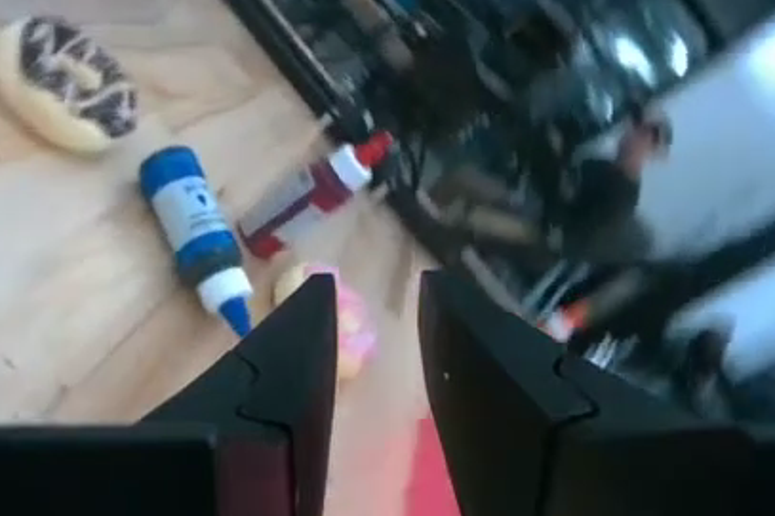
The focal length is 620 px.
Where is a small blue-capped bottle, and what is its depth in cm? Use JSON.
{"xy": [178, 193], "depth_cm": 34.7}
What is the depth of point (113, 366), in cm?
27.1
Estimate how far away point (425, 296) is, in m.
0.101
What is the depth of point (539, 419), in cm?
6.0
